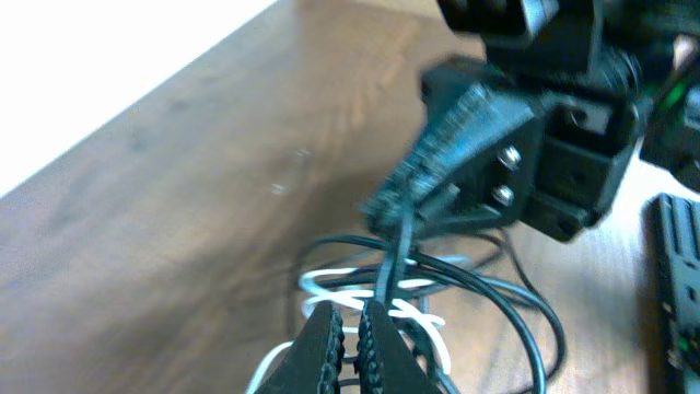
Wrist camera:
Relative to the camera, pixel <171, 377> sits at a depth of 30.9 cm.
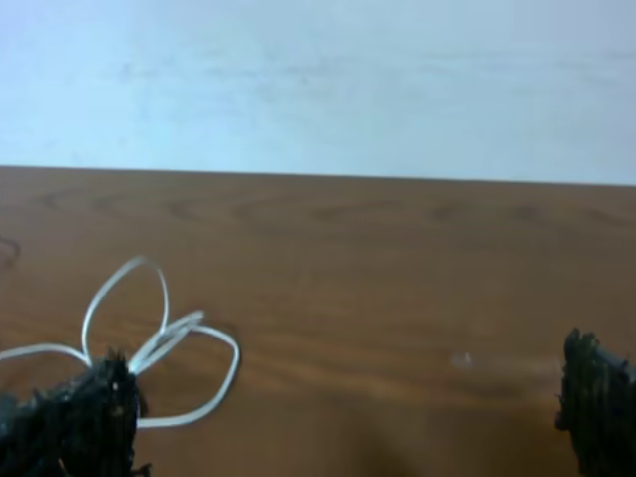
Relative to the camera, pixel <343, 422> sits at a depth of 27.8 cm.
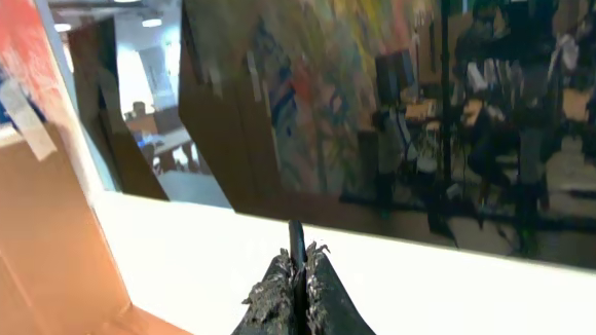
Relative to the camera, pixel <124, 309> sits at a depth of 103.6 cm.
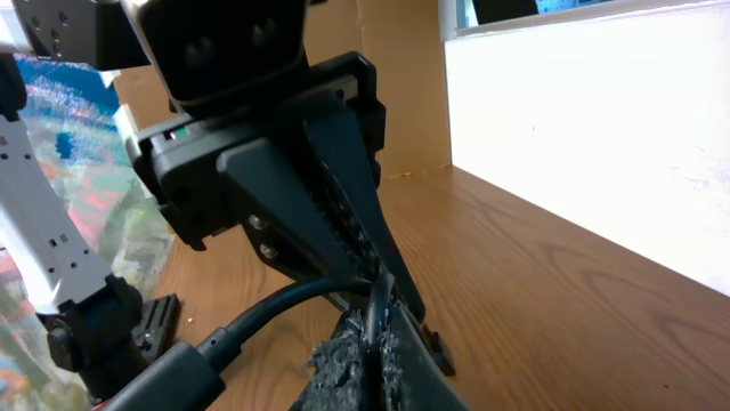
Relative to the camera, pixel <625, 183> sits at a depth of 58.0 cm.
